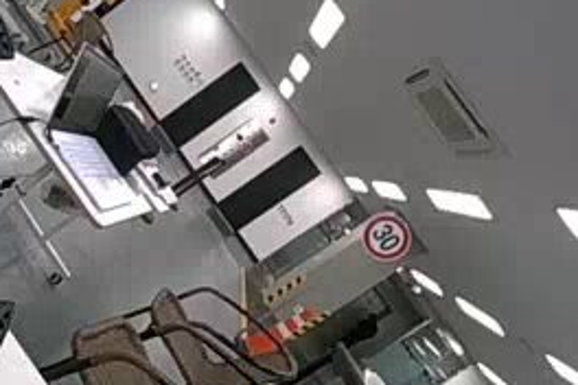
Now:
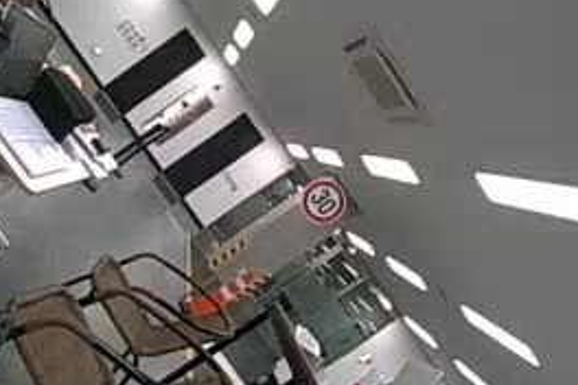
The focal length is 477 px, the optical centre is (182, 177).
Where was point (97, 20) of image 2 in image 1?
[155, 57]
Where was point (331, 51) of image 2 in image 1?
[394, 84]
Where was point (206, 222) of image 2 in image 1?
[261, 256]
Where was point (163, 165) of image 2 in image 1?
[217, 198]
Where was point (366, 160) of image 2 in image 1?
[432, 195]
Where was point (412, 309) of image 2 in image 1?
[487, 356]
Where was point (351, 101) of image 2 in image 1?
[414, 133]
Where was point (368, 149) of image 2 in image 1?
[434, 183]
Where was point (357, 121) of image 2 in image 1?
[421, 154]
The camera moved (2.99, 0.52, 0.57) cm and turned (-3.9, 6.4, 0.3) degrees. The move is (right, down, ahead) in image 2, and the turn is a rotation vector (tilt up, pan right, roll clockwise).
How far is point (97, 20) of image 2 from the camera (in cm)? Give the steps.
Match in image 1: (155, 57)
Lens distortion: small
With the camera's turn undone = (155, 57) rotated by (3.9, -6.4, -0.3) degrees = (99, 20)
Parallax in x = 99 - 97 = 2 px, too small to triangulate
Estimated depth ≈ 848.7 cm
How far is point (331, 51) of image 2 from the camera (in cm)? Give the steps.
Match in image 1: (394, 84)
Lens distortion: small
With the camera's turn undone = (394, 84) rotated by (3.9, -6.4, -0.3) degrees = (335, 53)
Parallax in x = 335 - 331 = 4 px, too small to triangulate
Estimated depth ≈ 473.3 cm
